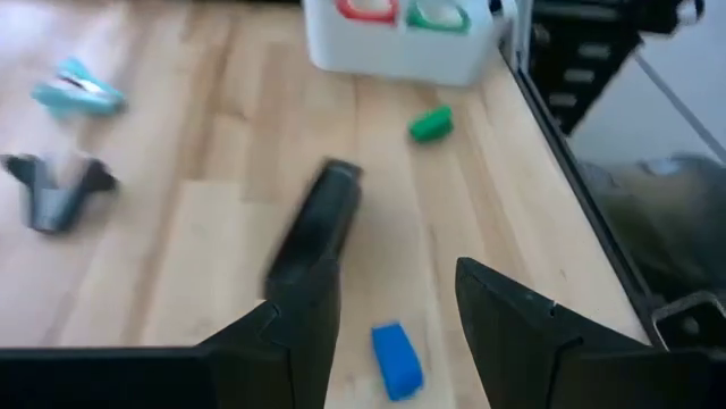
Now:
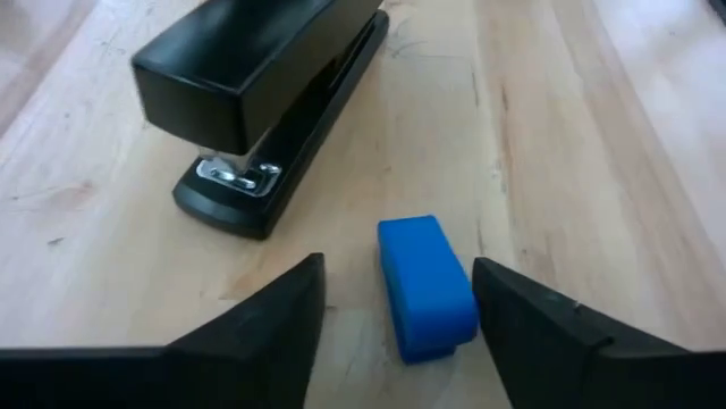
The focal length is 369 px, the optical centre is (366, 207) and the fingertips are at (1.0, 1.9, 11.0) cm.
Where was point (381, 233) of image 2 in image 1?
[373, 335]
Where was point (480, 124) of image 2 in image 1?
[420, 253]
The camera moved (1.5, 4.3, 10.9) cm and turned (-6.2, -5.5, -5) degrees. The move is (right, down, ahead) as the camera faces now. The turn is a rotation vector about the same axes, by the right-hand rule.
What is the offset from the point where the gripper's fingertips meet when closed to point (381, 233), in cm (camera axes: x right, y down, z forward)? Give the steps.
In image 1: (373, 335)
Lens distortion: small
Without the rotation = (373, 335) rotated by (6.2, 5.5, 5) degrees = (399, 294)
Disparity in y = 294 − 233 = 61 px
Pixels from centre = 294 − 207 = 87 px
Depth = (focal length × move down − pixels from centre × move ahead) / disparity = (369 × 4.3 − 87 × 10.9) / 61 = (1586.7 − 948.3) / 61 = 638.4 / 61 = 10.5 cm
Right of the camera = (x − centre x) × depth / focal length = (381 − 366) × 10.5 / 369 = 0.4 cm
Down from the camera = (y − centre y) × depth / focal length = (233 − 207) × 10.5 / 369 = 0.7 cm
From the fingertips = (right, down, depth) − fingertips = (0.4, 0.7, 10.5) − (1.0, 1.9, 11.0) = (-0.6, -1.2, -0.5) cm
Between the fingers? maybe
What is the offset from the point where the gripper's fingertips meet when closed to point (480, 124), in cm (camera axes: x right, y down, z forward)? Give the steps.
In image 1: (420, 253)
Lens distortion: small
Without the rotation = (420, 253) rotated by (6.2, 5.5, 5) degrees = (454, 219)
Disparity in y = 219 − 124 = 95 px
Pixels from centre = 219 − 207 = 12 px
Depth = (focal length × move down − pixels from centre × move ahead) / disparity = (369 × 4.3 − 12 × 10.9) / 95 = (1586.7 − 130.8) / 95 = 1455.9 / 95 = 15.3 cm
Right of the camera = (x − centre x) × depth / focal length = (480 − 366) × 15.3 / 369 = 4.7 cm
Down from the camera = (y − centre y) × depth / focal length = (124 − 207) × 15.3 / 369 = -3.4 cm
From the fingertips = (right, down, depth) − fingertips = (4.7, -3.4, 15.3) − (1.0, 1.9, 11.0) = (3.7, -5.3, 4.3) cm
Between the fingers? no
